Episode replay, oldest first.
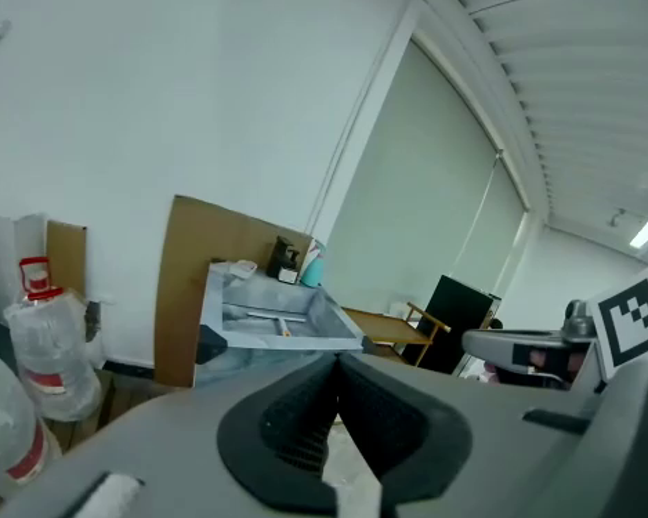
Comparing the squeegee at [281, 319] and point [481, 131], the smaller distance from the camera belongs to the squeegee at [281, 319].
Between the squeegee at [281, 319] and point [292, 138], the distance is 73.3 centimeters.
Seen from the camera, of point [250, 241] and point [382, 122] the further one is point [382, 122].
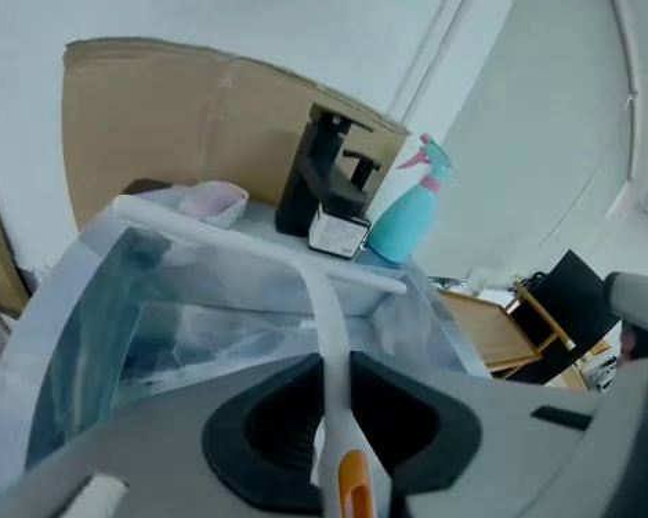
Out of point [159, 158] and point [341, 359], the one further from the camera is point [159, 158].
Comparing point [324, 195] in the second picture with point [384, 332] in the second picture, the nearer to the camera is point [324, 195] in the second picture.
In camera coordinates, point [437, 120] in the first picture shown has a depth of 130.0 centimeters.
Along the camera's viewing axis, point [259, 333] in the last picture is 30.1 centimeters out.
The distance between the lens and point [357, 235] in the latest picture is 26.8 centimeters.
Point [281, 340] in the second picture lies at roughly 30.6 centimeters from the camera.
